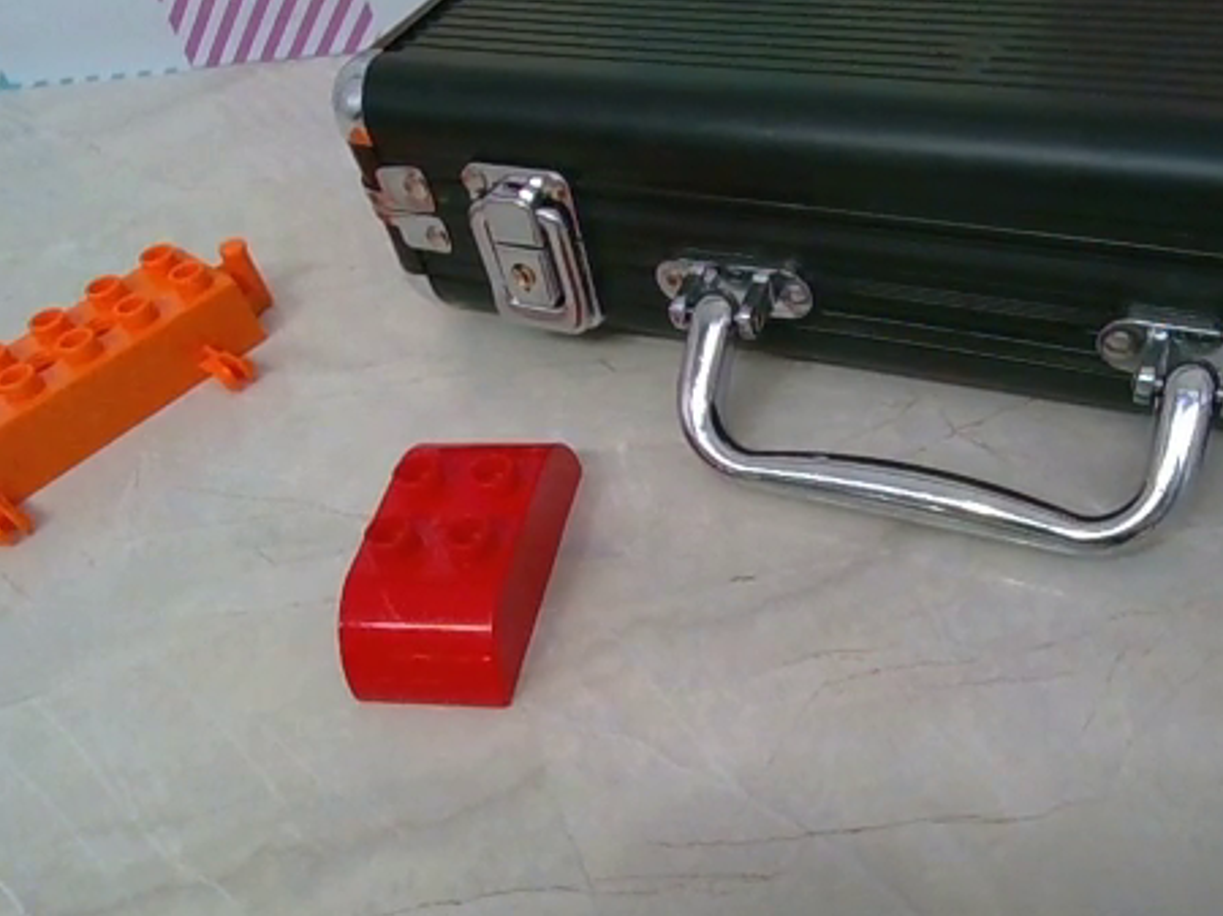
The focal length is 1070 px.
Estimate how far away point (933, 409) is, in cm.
23.5
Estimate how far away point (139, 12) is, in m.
0.425
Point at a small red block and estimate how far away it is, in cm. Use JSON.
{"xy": [457, 572], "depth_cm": 20.0}
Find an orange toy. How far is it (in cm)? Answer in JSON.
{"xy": [74, 390], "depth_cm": 25.8}
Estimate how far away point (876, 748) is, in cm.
18.5
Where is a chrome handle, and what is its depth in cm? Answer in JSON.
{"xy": [930, 482], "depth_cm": 20.9}
